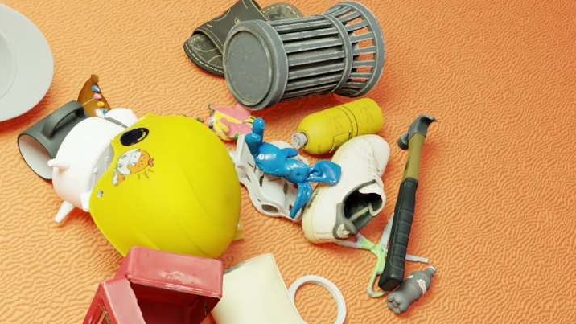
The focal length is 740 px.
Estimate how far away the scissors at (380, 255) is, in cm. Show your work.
Opposite edges: (339, 240), (375, 298)
Physical size across the line of sight ≈ 11.0 cm
Size in the image = √((375 − 339)² + (298 − 240)²) = 68 px
Depth = focal length × physical size ÷ size in the image = 740 × 11.0 ÷ 68 = 119.7 cm
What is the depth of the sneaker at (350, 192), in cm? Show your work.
Opposite edges: (377, 134), (318, 244)
Physical size across the line of sight ≈ 19.5 cm
Size in the image = √((377 − 318)² + (244 − 134)²) = 125 px
Depth = focal length × physical size ÷ size in the image = 740 × 19.5 ÷ 125 = 115.4 cm
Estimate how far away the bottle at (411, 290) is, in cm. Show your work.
Opposite edges: (390, 309), (434, 268)
Physical size across the line of sight ≈ 9.5 cm
Size in the image = √((434 − 390)² + (309 − 268)²) = 60 px
Depth = focal length × physical size ÷ size in the image = 740 × 9.5 ÷ 60 = 117.2 cm
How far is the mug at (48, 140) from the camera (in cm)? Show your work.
Opposite edges: (77, 101), (34, 172)
Physical size across the line of sight ≈ 11.7 cm
Size in the image = √((77 − 34)² + (172 − 101)²) = 83 px
Depth = focal length × physical size ÷ size in the image = 740 × 11.7 ÷ 83 = 104.3 cm
